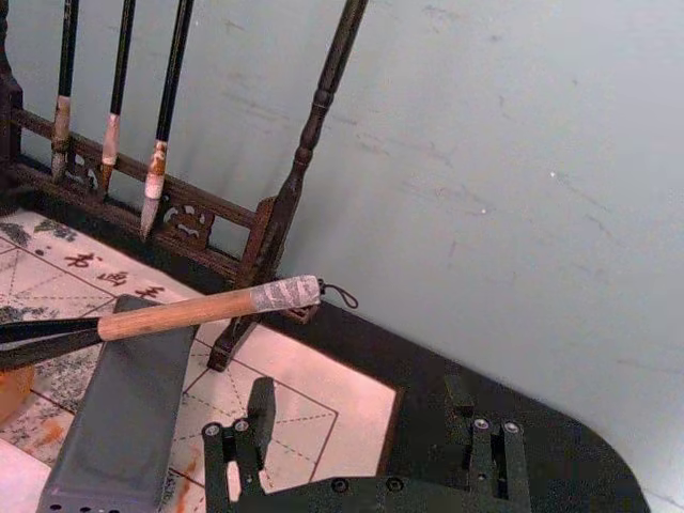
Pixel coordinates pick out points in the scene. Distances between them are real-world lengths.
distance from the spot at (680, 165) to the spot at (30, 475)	48.3 cm.
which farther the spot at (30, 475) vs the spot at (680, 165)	The spot at (680, 165).
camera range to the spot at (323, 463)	27.6 cm.
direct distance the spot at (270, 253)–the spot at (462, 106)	20.5 cm.
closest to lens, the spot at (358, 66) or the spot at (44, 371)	The spot at (44, 371).
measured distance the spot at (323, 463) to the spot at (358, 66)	31.8 cm.
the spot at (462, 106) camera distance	35.8 cm.
